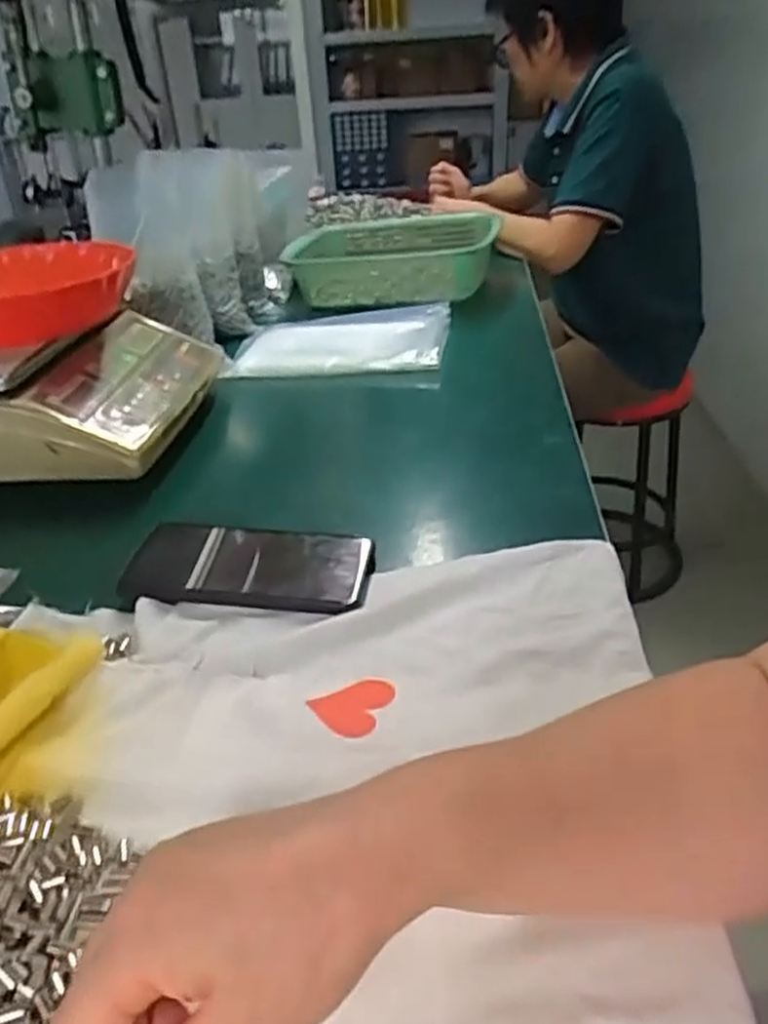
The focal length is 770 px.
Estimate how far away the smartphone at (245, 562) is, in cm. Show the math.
Edge pixels: (129, 562), (372, 574)
Actual size across the view: about 16.6 cm
Size in the image = sqrt((372 - 129)^2 + (574 - 562)^2) = 243 px
Depth = focal length * actual size / size in the image = 770 * 16.6 / 243 = 52.6 cm
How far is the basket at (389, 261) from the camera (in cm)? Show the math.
Edge pixels: (280, 260), (494, 245)
Actual size across the view: about 32.3 cm
Size in the image = sqrt((494 - 280)^2 + (260 - 245)^2) = 215 px
Depth = focal length * actual size / size in the image = 770 * 32.3 / 215 = 115.7 cm
